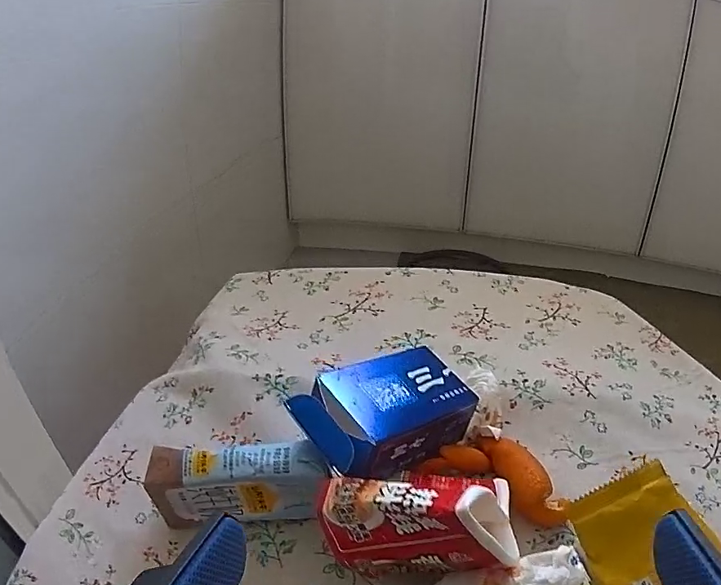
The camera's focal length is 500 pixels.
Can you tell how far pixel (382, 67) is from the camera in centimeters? 94.9 centimetres.
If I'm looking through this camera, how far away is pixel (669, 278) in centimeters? 103.8 centimetres.
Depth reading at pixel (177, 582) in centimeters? 7.8 centimetres.
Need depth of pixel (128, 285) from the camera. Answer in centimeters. 61.9 centimetres.
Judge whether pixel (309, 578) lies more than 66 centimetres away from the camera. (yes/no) No.
